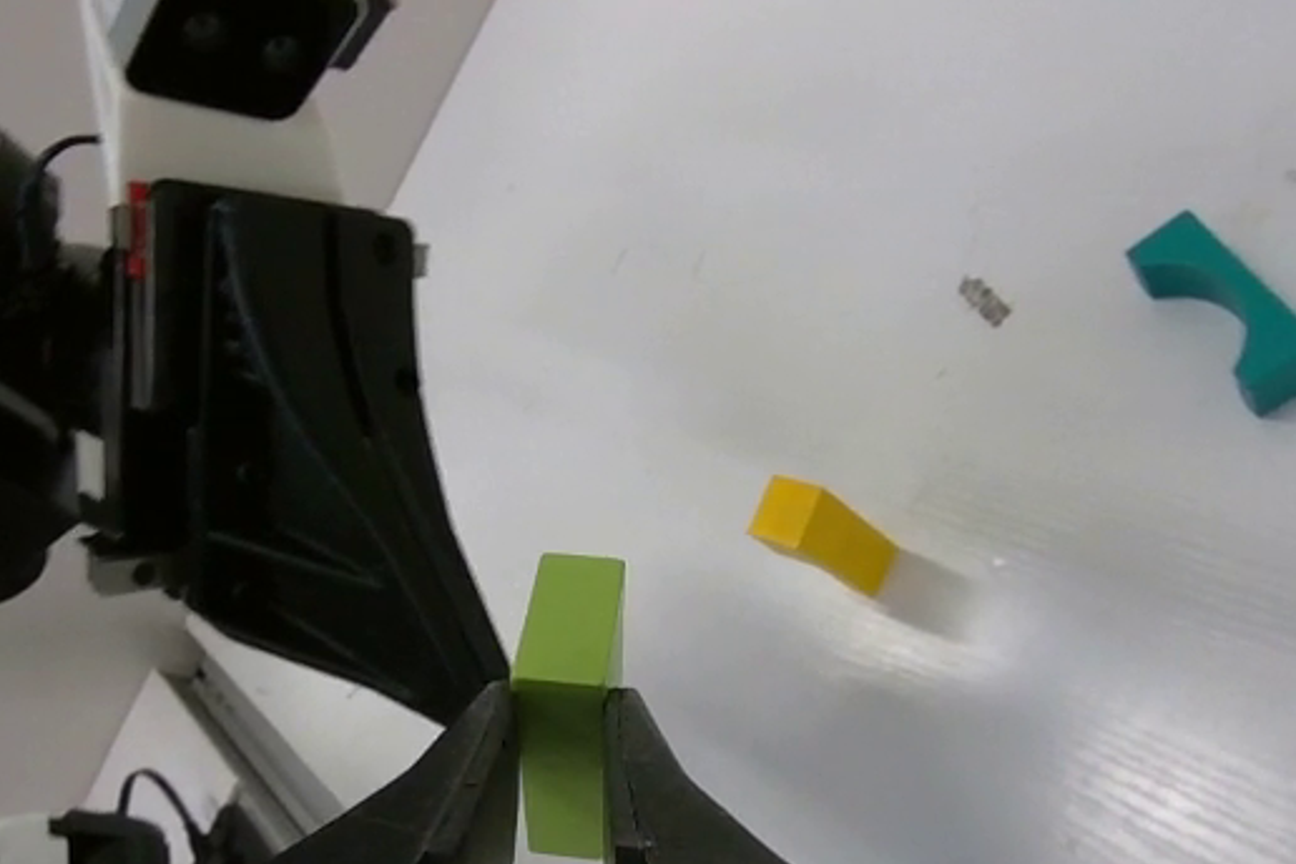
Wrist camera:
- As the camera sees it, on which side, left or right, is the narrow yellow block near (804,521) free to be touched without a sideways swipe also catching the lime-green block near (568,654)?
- right
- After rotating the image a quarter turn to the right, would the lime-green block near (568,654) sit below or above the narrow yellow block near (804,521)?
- above
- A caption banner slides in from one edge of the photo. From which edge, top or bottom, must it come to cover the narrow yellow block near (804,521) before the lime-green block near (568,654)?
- top
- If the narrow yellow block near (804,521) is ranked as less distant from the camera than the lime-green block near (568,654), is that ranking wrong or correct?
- wrong
